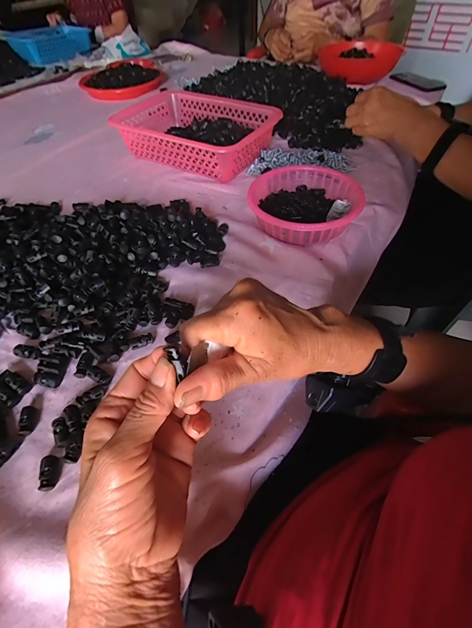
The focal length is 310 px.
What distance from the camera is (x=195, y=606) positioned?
263 millimetres

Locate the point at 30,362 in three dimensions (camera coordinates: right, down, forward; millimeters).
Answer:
(-231, 55, 348)

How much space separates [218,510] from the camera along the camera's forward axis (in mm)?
264

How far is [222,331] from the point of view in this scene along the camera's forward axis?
20.4cm

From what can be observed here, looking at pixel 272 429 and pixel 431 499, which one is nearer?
pixel 431 499

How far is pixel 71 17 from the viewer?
4.390ft

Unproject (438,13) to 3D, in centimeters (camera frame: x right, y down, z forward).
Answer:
(92.2, -137.1, 141.1)

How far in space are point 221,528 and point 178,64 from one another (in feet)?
4.335

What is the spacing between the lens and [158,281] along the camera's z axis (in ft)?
1.368

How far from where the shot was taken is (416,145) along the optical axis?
0.516m

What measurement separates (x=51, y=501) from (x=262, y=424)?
0.640ft

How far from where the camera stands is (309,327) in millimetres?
235

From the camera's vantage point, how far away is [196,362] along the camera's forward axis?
0.201 meters

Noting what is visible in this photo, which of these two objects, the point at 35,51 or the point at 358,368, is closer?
the point at 358,368

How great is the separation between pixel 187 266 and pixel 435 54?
6.243 feet

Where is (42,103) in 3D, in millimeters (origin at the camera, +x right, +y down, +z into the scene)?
(-531, -579, 849)

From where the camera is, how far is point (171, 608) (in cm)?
17.0

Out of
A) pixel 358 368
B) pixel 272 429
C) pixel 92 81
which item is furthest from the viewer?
pixel 92 81

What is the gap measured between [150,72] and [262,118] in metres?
0.514

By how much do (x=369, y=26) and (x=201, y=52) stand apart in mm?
567

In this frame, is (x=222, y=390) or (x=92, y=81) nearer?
(x=222, y=390)

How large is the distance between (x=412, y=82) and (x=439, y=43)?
1.032 metres

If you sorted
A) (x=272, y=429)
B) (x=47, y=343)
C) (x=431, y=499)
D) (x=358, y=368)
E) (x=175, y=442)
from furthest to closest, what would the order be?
(x=47, y=343) → (x=272, y=429) → (x=358, y=368) → (x=175, y=442) → (x=431, y=499)
